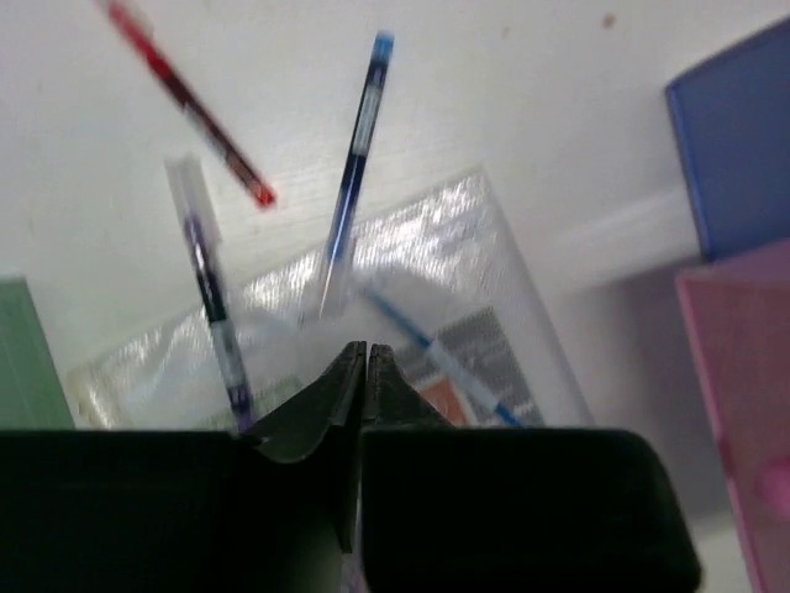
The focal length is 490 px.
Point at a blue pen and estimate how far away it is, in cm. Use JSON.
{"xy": [336, 258], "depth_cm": 24.9}
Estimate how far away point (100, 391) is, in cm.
24.6
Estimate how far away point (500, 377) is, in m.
0.264
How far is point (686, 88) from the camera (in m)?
0.246
